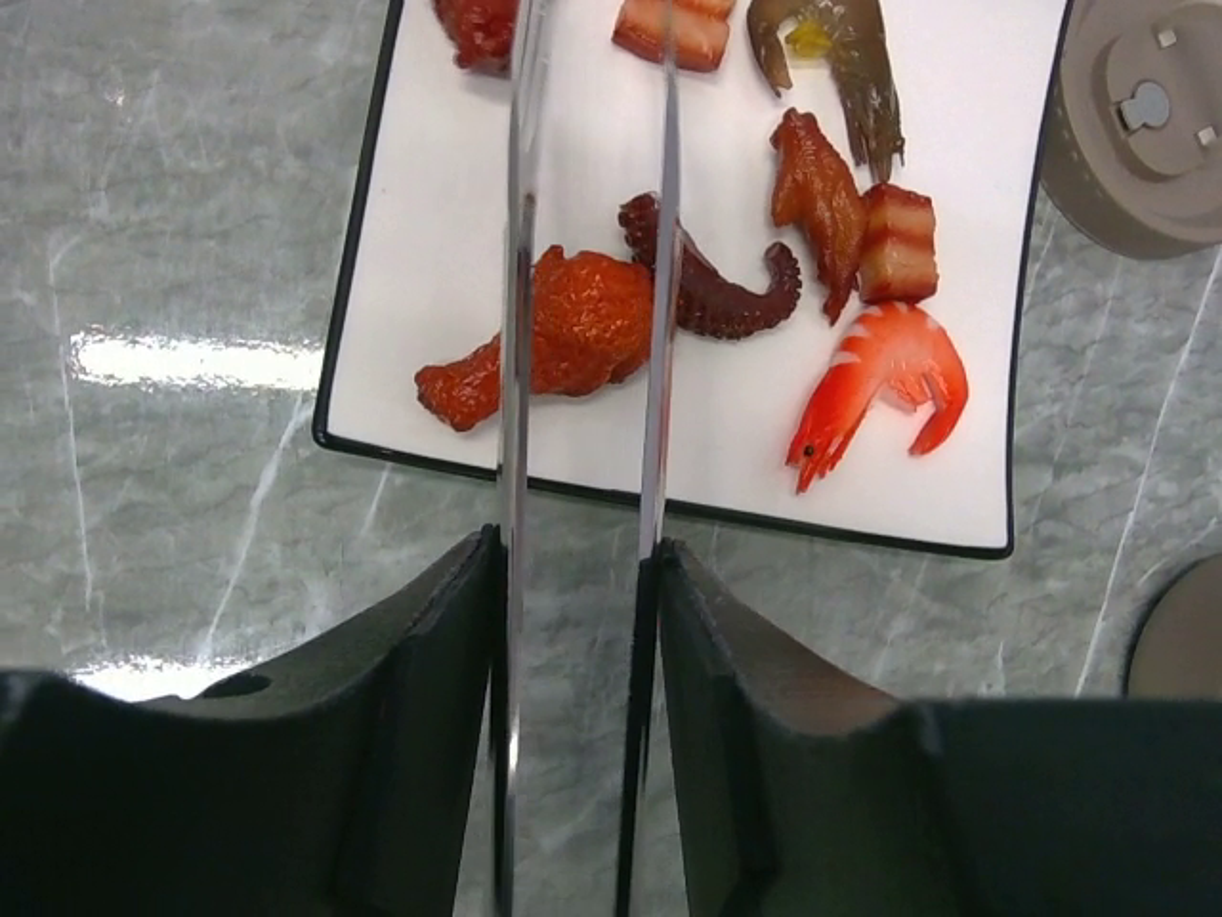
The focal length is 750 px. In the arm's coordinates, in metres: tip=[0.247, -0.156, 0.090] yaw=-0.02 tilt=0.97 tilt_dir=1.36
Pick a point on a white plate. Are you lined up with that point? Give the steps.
White plate: at (417, 300)
Where the gripper would land if lowered vertically: (522, 537)
Error right in the picture ≈ -0.031 m
Error up in the picture ≈ 0.064 m
Picture right, in the arm's axes = (cos(yaw), sin(yaw)) = (cos(-0.02), sin(-0.02)) = (1.000, -0.020)
Picture up, in the arm's axes = (-sin(yaw), cos(yaw)) = (0.020, 1.000)
Move = error right × picture right + error up × picture up = -0.031 × (1.000, -0.020) + 0.064 × (0.020, 1.000) = (-0.030, 0.065) m
Target = tip + move = (0.247, -0.156) + (-0.030, 0.065) = (0.217, -0.091) m
Length of the move = √((-0.030)² + 0.065²) = 0.072 m
Lined up (within 0.02 m)? 0.072 ≥ 0.02, so no
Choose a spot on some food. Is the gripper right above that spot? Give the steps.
Food: at (715, 306)
Where the gripper would land if lowered vertically: (522, 537)
Error right in the picture ≈ 0.053 m
Error up in the picture ≈ 0.068 m
Picture right, in the arm's axes = (cos(yaw), sin(yaw)) = (cos(-0.02), sin(-0.02)) = (1.000, -0.020)
Picture up, in the arm's axes = (-sin(yaw), cos(yaw)) = (0.020, 1.000)
Move = error right × picture right + error up × picture up = 0.053 × (1.000, -0.020) + 0.068 × (0.020, 1.000) = (0.054, 0.067) m
Target = tip + move = (0.247, -0.156) + (0.054, 0.067) = (0.301, -0.089) m
Length of the move = √(0.054² + 0.067²) = 0.086 m
Lined up (within 0.02 m)? 0.086 ≥ 0.02, so no
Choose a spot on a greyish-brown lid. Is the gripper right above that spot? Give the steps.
Greyish-brown lid: at (1135, 106)
Where the gripper would land if lowered vertically: (522, 537)
Error right in the picture ≈ 0.211 m
Error up in the picture ≈ 0.153 m
Picture right, in the arm's axes = (cos(yaw), sin(yaw)) = (cos(-0.02), sin(-0.02)) = (1.000, -0.020)
Picture up, in the arm's axes = (-sin(yaw), cos(yaw)) = (0.020, 1.000)
Move = error right × picture right + error up × picture up = 0.211 × (1.000, -0.020) + 0.153 × (0.020, 1.000) = (0.214, 0.149) m
Target = tip + move = (0.247, -0.156) + (0.214, 0.149) = (0.461, -0.007) m
Length of the move = √(0.214² + 0.149²) = 0.261 m
Lined up (within 0.02 m)? 0.261 ≥ 0.02, so no
